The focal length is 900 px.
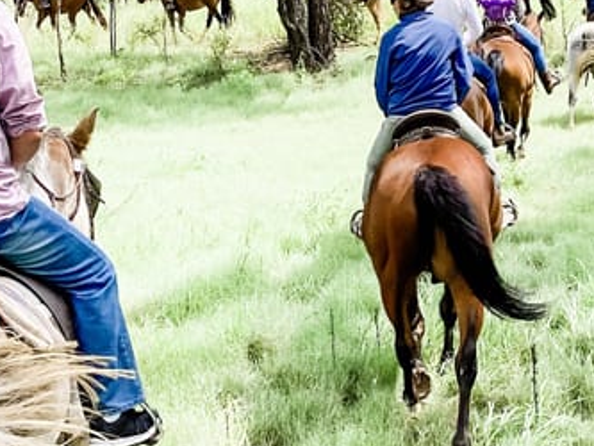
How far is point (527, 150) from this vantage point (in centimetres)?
1027

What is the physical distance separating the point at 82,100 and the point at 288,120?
158 inches

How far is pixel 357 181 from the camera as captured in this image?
9.08 meters

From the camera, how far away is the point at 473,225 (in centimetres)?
392

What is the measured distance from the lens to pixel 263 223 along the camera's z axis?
759 centimetres

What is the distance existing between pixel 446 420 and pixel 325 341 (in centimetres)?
104

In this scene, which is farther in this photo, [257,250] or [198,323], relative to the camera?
[257,250]

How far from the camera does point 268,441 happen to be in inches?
165

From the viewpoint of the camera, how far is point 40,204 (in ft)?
9.20

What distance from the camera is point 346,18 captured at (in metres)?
19.4

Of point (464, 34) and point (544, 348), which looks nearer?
point (544, 348)

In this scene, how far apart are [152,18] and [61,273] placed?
66.5 ft

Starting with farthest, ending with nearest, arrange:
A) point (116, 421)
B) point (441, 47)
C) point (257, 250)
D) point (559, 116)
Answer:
point (559, 116)
point (257, 250)
point (441, 47)
point (116, 421)

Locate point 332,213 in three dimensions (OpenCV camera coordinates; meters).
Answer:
(0.31, -0.09, 7.80)

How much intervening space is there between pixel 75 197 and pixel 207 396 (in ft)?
3.96

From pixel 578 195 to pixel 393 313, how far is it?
4.34m

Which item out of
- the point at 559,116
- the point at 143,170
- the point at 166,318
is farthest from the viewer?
the point at 559,116

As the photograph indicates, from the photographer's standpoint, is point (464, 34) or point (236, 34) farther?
point (236, 34)

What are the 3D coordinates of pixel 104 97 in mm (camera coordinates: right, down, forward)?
(-3315, -2167, 15355)

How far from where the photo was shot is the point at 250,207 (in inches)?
321

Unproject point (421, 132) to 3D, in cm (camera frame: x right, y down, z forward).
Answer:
(64, -46, 455)

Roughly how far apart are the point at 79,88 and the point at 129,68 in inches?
77.4

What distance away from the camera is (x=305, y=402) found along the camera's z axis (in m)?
4.39
